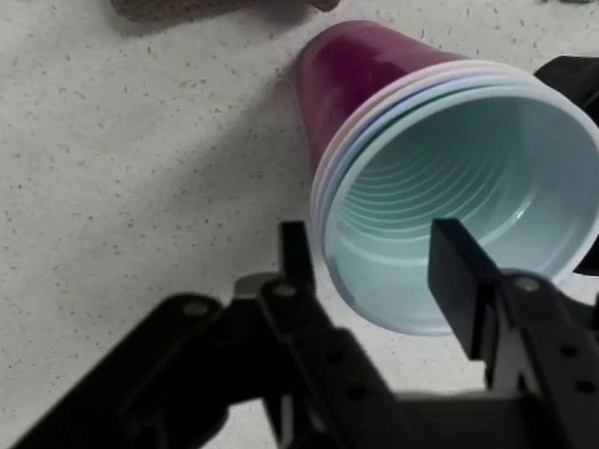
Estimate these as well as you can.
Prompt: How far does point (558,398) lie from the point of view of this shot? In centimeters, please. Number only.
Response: 9.2

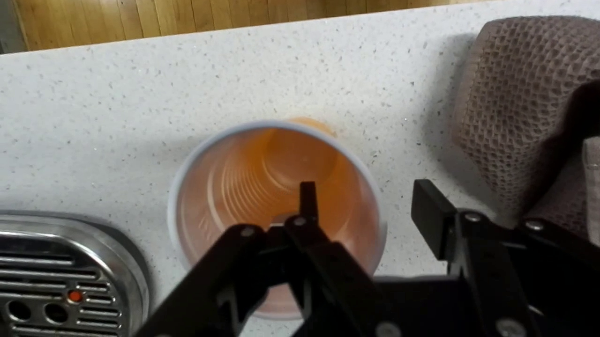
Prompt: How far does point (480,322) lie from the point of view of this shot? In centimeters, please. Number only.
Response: 7.3

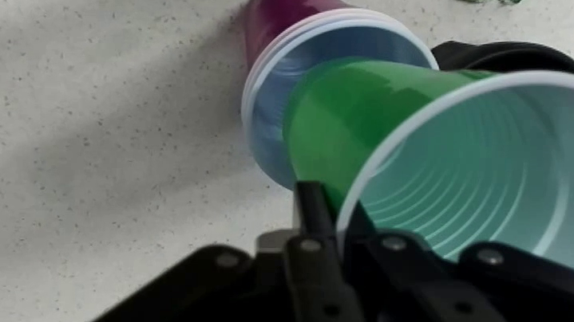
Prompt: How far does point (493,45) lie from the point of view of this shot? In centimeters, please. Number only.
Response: 36.8

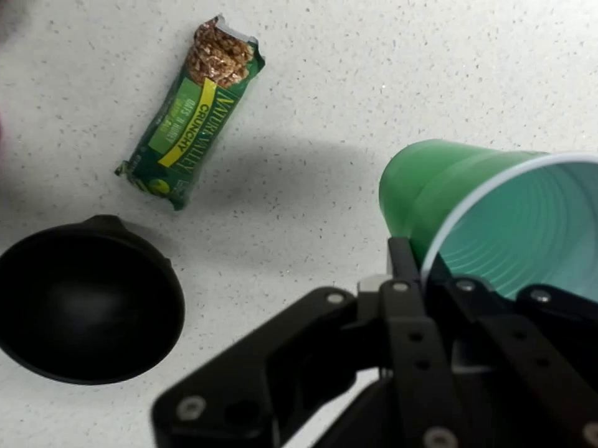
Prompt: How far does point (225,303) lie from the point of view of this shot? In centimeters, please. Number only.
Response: 39.9

